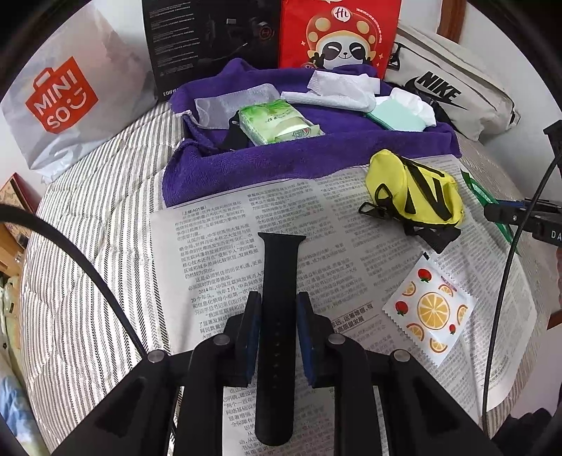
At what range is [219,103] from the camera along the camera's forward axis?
0.22 m

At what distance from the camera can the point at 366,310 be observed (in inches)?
4.86

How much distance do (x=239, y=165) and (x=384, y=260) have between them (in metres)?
0.12

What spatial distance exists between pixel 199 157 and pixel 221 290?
0.09 m

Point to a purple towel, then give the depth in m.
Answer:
[281, 161], 0.152 m

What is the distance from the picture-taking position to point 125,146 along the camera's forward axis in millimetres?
208

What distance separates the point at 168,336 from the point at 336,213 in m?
0.14

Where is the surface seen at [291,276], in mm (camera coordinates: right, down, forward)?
(8, 20, 129)

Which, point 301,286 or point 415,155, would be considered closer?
point 301,286

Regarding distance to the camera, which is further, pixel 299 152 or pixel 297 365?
pixel 299 152

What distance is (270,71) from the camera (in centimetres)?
24.6

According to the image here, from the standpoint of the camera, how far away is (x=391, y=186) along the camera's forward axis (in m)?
0.14

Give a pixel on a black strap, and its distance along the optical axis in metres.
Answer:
[281,267], 0.132 metres

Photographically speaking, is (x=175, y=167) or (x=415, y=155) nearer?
(x=175, y=167)

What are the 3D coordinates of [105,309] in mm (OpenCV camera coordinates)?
(-125, 48, 114)

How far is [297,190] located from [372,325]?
113 mm

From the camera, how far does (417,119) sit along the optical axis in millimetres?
204

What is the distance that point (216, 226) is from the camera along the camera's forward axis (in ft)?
0.48

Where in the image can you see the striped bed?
(87, 246)

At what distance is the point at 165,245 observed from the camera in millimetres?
136

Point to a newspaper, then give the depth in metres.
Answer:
(217,246), 0.139 metres
